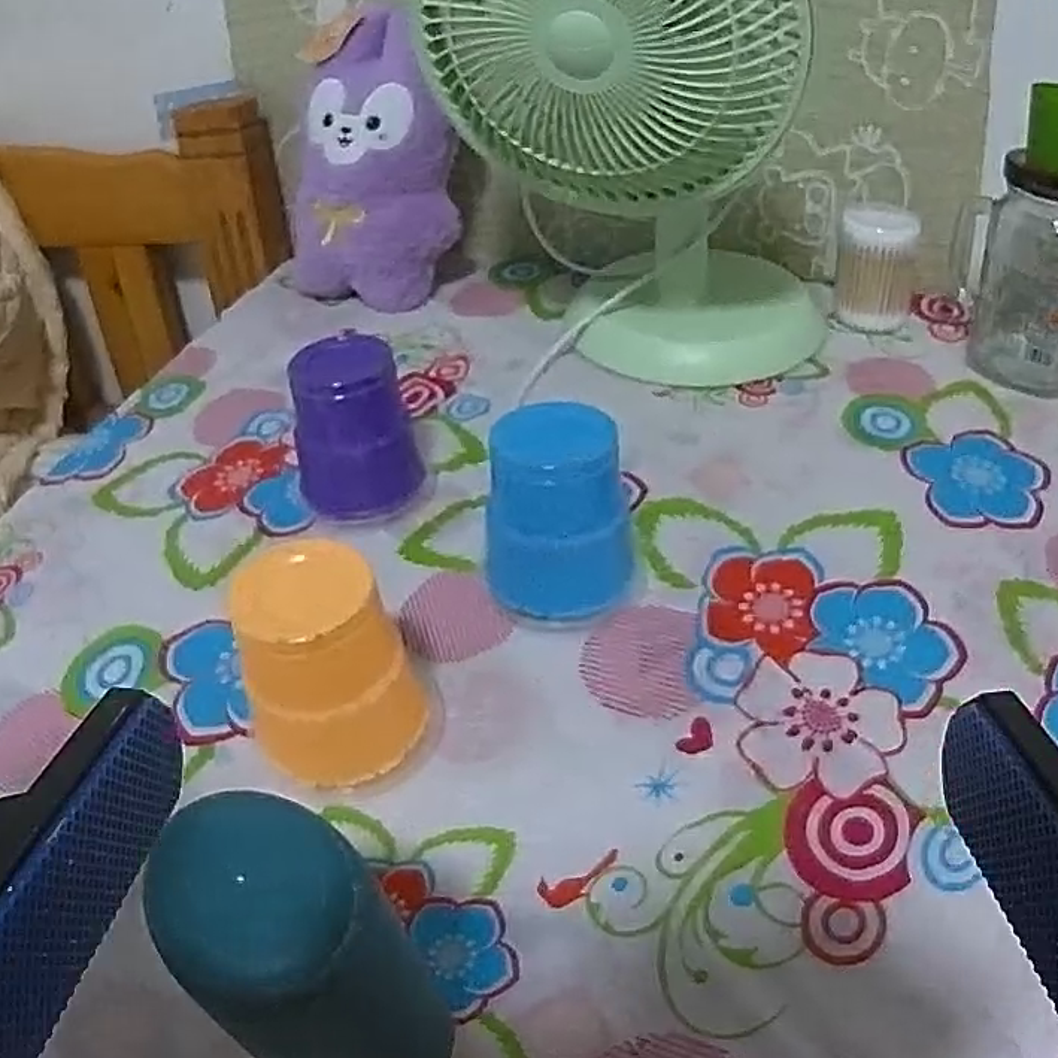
Question: Looking at the front of a transparency of this image, is the blue cup located at <554, 523> on the right or left of the orange cup located at <339, 705>?
Answer: Right

Question: Tap the orange cup located at <339, 705> on its side nearest the blue cup located at <554, 523>. Does it scoot right or left as the camera sees it?
Answer: Left

Question: Bucketing x into two bins where bin 0 is the left half, which does the purple cup located at <355, 448> fall in, column 0 or column 1?
Answer: Column 0

